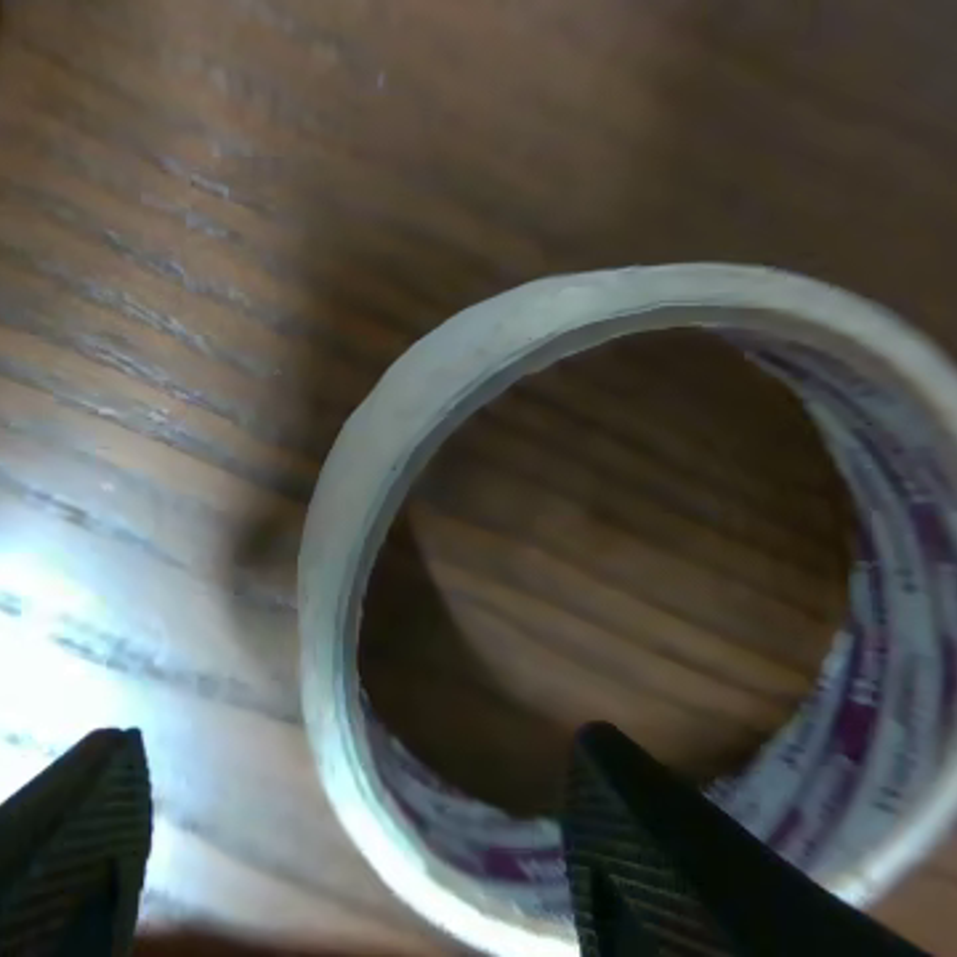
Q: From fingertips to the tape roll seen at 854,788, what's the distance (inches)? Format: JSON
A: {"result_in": 2.9}
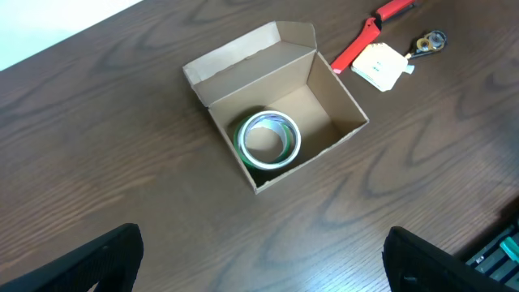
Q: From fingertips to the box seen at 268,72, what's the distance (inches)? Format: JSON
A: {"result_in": 13.4}
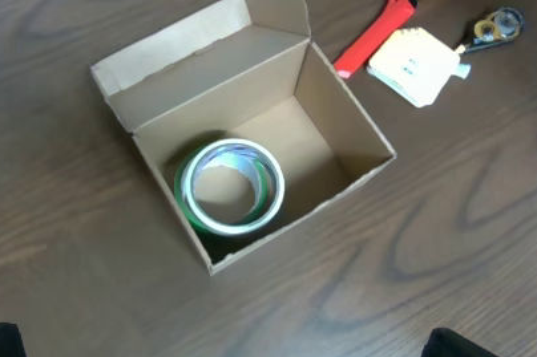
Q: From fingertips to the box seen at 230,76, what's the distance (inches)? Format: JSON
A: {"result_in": 13.4}
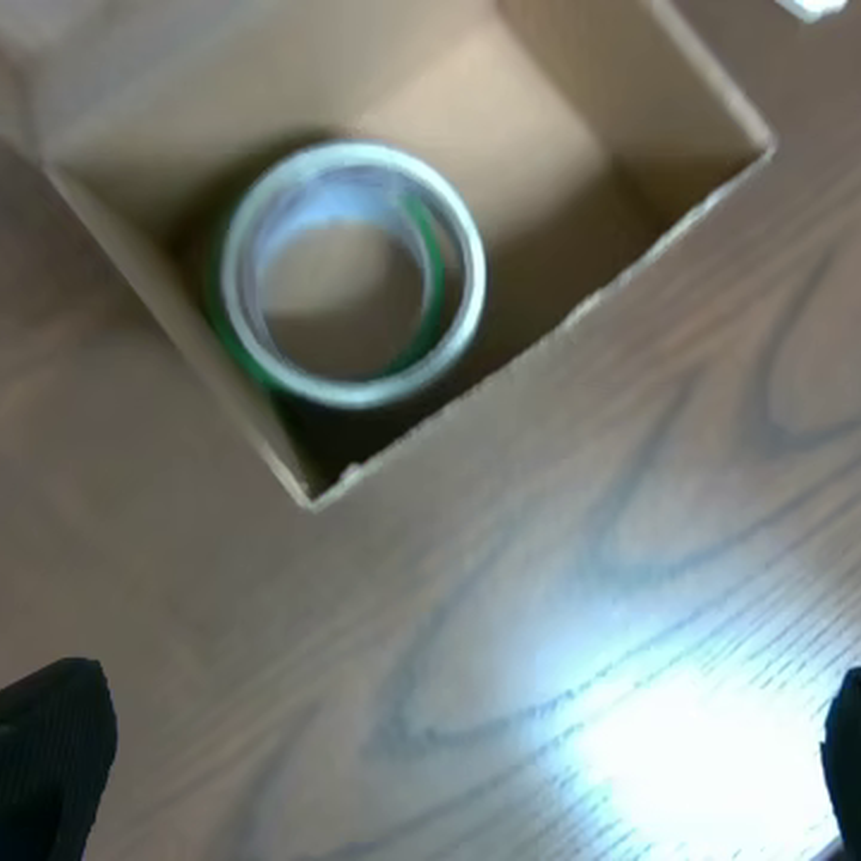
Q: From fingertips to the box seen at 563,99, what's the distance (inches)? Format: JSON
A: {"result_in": 12.5}
